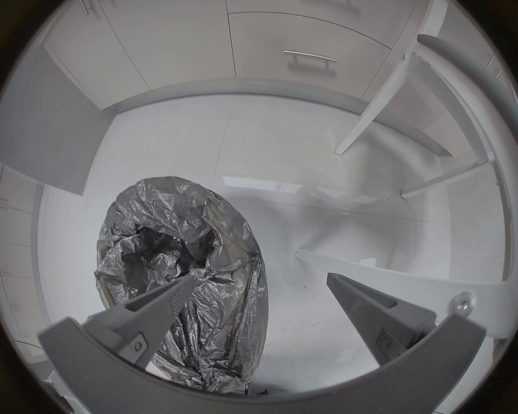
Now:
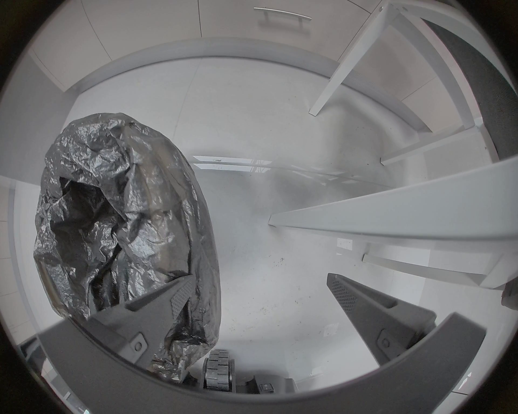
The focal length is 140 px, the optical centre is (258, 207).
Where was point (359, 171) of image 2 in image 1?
[380, 206]
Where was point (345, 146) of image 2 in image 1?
[367, 183]
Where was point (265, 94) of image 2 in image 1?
[295, 134]
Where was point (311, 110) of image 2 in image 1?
[337, 149]
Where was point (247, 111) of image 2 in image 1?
[279, 152]
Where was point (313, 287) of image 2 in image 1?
[330, 313]
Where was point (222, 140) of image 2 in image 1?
[258, 180]
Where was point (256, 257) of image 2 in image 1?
[282, 284]
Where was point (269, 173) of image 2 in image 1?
[298, 211]
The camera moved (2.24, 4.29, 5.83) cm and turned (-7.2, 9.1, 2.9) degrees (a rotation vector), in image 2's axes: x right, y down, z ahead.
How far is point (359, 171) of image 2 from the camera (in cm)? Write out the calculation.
In image 1: (380, 206)
Lens distortion: too large to triangulate
Depth ≈ 39.4 cm
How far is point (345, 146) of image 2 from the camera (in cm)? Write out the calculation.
In image 1: (367, 183)
Lens distortion: too large to triangulate
Depth ≈ 39.2 cm
